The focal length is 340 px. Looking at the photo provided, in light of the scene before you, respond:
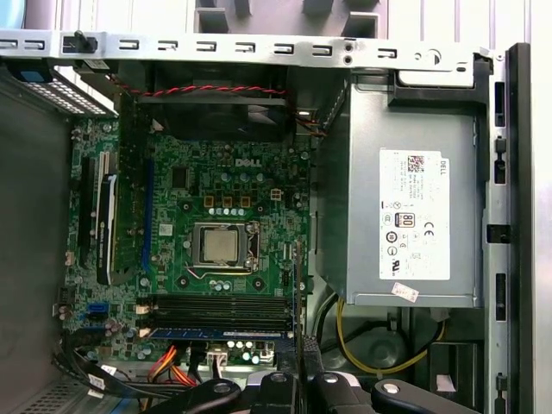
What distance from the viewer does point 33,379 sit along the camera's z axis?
11.89 inches

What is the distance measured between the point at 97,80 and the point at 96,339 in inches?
9.06

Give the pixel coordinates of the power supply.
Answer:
(405, 216)

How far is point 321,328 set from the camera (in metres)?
0.341

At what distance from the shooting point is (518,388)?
189 millimetres

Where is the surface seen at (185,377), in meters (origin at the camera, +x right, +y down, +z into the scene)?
(-0.076, 0.143, 0.291)

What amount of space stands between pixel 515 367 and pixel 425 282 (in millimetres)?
65

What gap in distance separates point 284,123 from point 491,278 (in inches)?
6.66

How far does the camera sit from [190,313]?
13.24 inches

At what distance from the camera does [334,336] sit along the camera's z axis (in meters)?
0.346

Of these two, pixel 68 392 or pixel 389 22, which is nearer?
pixel 68 392

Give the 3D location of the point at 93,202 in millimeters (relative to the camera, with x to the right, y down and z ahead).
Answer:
(-180, -8, 338)

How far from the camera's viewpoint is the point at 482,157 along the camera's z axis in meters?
0.203

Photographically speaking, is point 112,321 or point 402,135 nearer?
point 402,135

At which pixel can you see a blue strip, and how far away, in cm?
[216, 329], 33.3 cm

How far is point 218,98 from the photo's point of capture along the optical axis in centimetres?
20.6

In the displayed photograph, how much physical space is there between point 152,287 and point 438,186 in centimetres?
27.4

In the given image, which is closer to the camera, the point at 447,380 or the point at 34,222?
the point at 447,380

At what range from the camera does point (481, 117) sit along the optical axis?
204 mm
